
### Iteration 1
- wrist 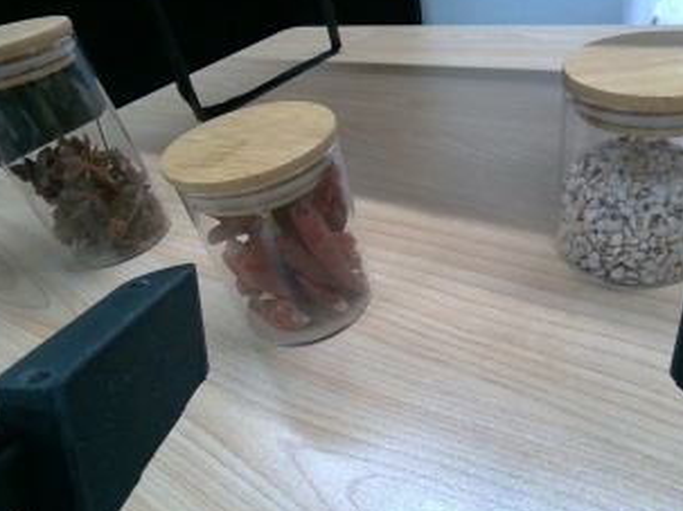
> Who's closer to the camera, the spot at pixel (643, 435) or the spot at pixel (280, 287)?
the spot at pixel (643, 435)
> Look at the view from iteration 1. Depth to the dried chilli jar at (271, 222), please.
approximately 17.7 centimetres

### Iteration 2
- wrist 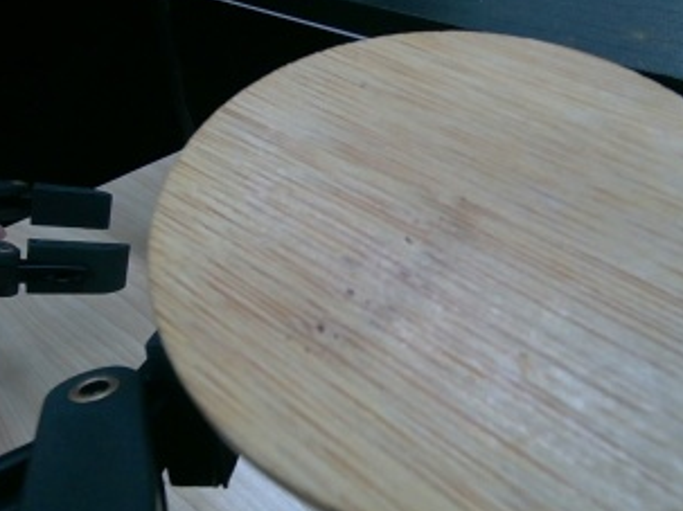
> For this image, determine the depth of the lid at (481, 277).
approximately 6.7 centimetres
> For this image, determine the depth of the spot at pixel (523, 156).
approximately 8.0 centimetres

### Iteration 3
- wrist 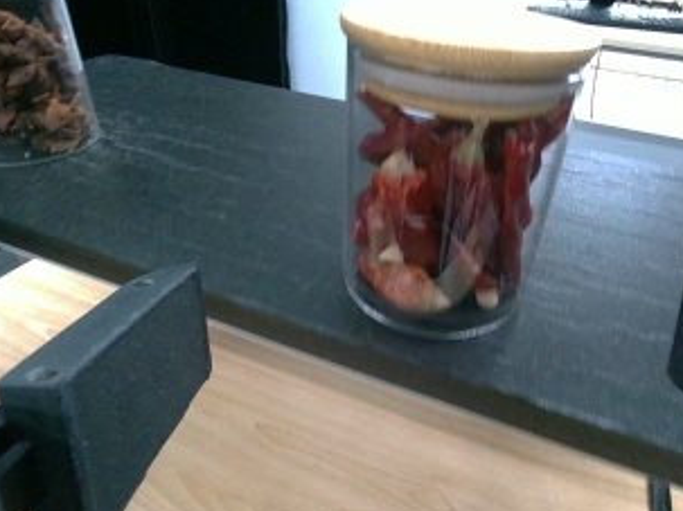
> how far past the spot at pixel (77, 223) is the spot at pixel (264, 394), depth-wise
approximately 21.3 centimetres
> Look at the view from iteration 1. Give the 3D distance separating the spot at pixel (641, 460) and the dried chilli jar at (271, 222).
approximately 14.1 centimetres
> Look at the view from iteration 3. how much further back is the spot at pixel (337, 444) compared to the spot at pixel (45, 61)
approximately 14.8 centimetres

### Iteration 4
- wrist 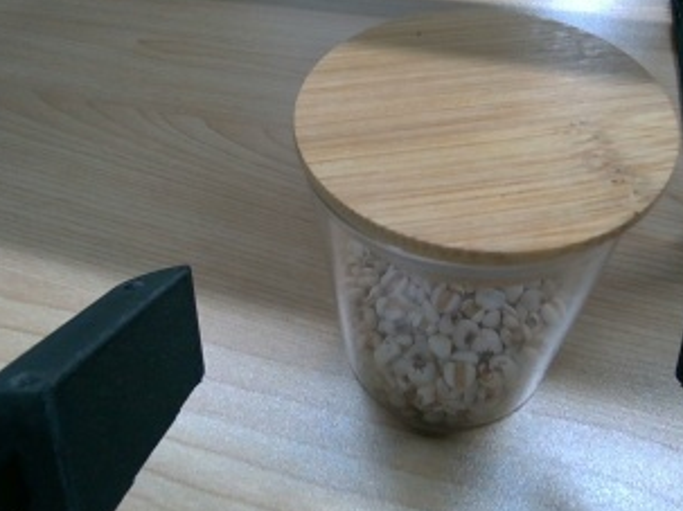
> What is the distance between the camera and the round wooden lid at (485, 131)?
approximately 9.7 centimetres
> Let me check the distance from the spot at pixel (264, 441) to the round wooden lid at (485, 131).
approximately 11.2 centimetres
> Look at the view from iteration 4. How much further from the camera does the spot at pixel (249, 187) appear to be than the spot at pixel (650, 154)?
approximately 14.1 centimetres

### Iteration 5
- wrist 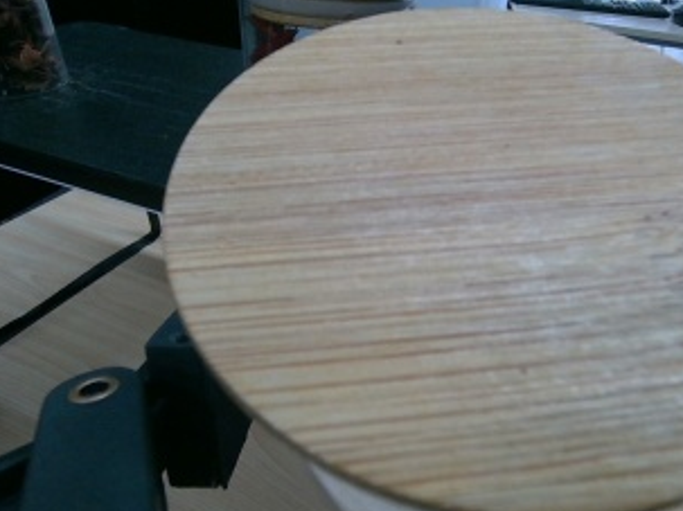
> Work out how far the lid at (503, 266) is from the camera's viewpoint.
approximately 6.0 centimetres
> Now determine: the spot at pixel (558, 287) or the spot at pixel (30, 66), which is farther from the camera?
the spot at pixel (30, 66)
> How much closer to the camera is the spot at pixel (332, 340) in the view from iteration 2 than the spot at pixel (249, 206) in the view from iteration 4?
15.7 centimetres
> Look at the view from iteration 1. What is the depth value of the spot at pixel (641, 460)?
approximately 13.7 centimetres

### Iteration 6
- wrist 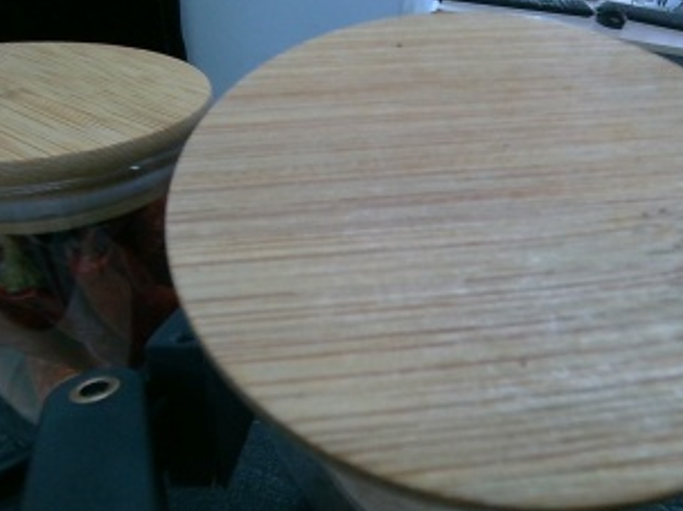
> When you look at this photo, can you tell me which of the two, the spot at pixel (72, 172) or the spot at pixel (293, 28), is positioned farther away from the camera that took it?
the spot at pixel (293, 28)
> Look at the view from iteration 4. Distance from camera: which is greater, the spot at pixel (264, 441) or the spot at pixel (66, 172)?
the spot at pixel (66, 172)
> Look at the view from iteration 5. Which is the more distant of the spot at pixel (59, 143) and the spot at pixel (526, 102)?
the spot at pixel (59, 143)
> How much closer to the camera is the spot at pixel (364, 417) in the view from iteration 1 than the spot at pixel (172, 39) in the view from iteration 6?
142.7 centimetres
